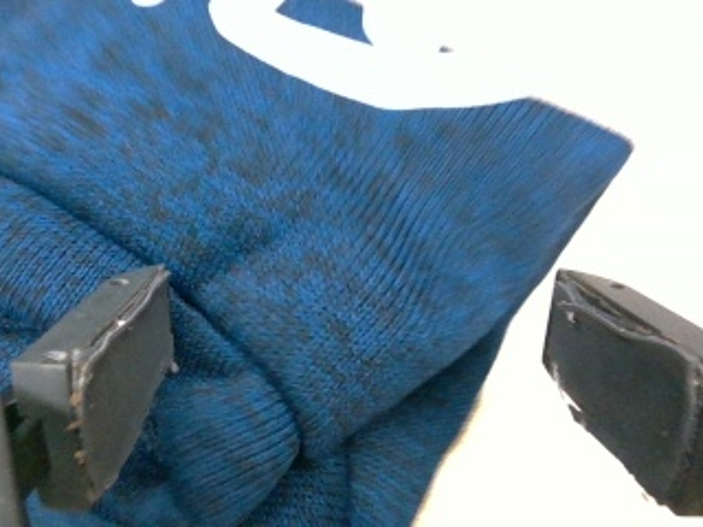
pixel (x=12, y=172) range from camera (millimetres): 134
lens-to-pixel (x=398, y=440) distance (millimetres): 119
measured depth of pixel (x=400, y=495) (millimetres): 110
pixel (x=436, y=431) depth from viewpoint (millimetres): 124
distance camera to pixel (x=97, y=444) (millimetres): 67
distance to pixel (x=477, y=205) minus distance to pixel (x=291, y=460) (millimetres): 41
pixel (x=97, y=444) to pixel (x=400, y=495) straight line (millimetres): 70
